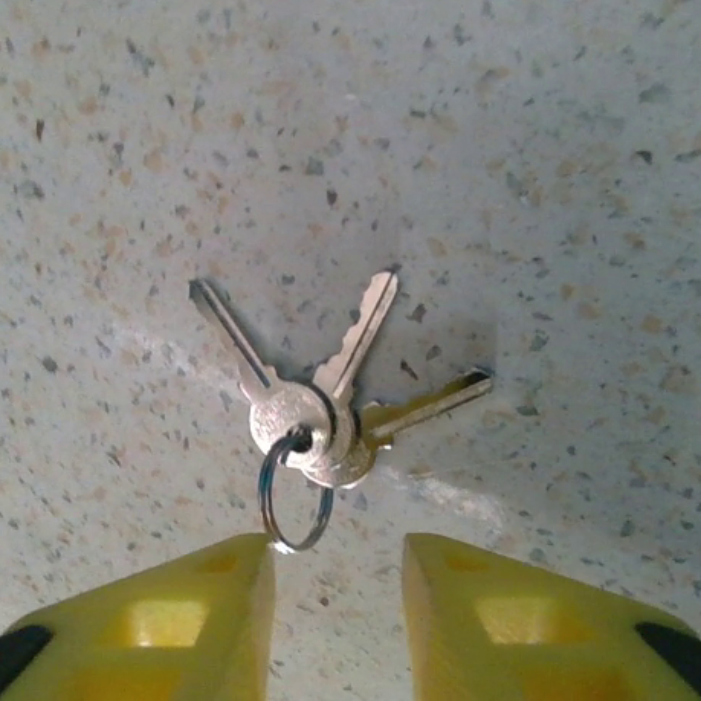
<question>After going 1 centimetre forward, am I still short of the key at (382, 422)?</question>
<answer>Yes.</answer>
